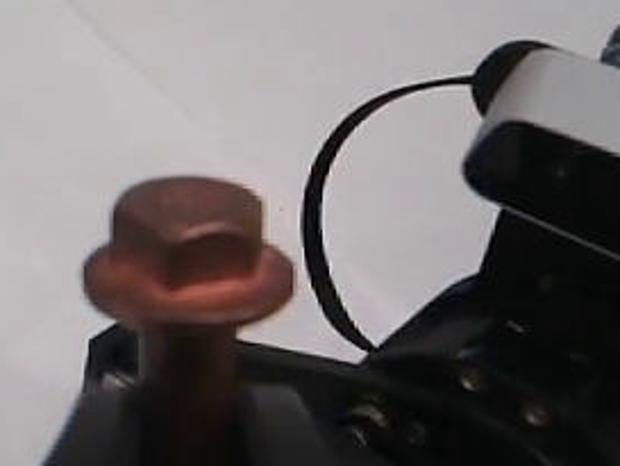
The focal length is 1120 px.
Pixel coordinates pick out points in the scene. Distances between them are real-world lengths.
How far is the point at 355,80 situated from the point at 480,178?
56.5 cm

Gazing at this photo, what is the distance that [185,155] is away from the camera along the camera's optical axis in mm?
758

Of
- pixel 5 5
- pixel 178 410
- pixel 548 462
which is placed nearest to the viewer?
pixel 178 410

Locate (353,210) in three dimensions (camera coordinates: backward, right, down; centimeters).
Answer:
(-79.9, 3.0, -1.6)

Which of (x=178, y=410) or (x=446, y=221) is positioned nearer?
(x=178, y=410)

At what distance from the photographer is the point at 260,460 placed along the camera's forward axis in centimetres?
9.8

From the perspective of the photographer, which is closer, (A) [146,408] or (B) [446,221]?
(A) [146,408]

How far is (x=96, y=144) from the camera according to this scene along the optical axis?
681 millimetres

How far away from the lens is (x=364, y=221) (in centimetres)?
80.0

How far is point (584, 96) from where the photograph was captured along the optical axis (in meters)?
0.207

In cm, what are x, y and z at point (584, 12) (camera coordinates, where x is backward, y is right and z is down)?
(-72.4, 17.0, -13.9)

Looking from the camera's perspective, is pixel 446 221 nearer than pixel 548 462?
No

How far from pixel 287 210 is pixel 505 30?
0.633 feet

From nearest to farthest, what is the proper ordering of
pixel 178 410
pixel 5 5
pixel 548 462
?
pixel 178 410 < pixel 548 462 < pixel 5 5

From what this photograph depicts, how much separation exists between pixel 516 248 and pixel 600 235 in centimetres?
3.6

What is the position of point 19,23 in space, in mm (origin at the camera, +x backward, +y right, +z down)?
(-731, -195, -140)

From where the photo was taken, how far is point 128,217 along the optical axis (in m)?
0.102

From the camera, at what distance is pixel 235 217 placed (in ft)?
0.334

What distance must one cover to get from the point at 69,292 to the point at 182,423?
1.480ft

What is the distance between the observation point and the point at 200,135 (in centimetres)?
80.4

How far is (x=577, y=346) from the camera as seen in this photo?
23.0 cm

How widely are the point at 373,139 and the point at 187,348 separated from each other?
685 millimetres

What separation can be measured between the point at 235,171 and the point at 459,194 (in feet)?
0.510
